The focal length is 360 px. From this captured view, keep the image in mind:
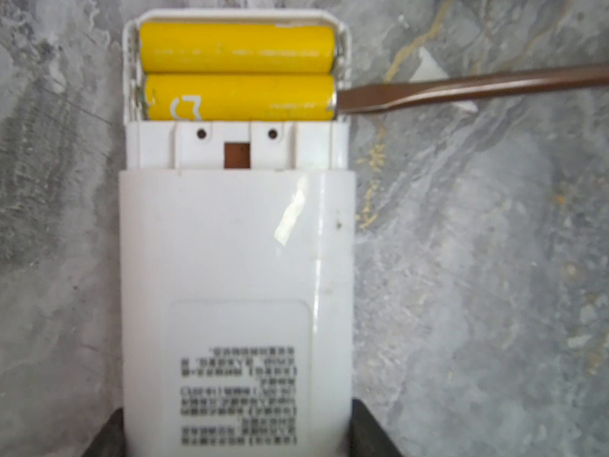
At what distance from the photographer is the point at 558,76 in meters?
0.104

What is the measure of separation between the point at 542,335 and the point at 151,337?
0.332 ft

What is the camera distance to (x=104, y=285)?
0.289ft

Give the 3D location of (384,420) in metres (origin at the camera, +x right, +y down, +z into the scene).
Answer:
(0.020, 0.048, 0.105)

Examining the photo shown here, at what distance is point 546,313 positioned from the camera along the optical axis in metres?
0.110

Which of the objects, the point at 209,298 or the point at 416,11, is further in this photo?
the point at 416,11

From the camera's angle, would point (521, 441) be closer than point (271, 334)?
No

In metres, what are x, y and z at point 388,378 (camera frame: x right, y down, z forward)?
(0.021, 0.037, 0.104)

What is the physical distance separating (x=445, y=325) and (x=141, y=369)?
0.078 meters

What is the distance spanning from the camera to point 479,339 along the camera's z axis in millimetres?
107

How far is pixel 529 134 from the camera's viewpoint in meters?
0.105

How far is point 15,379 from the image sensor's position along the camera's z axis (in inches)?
3.37

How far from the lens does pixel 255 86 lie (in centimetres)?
7.9

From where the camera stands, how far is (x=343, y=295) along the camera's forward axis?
8.4cm

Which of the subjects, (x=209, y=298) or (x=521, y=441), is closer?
(x=209, y=298)

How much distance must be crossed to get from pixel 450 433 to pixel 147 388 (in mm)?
82
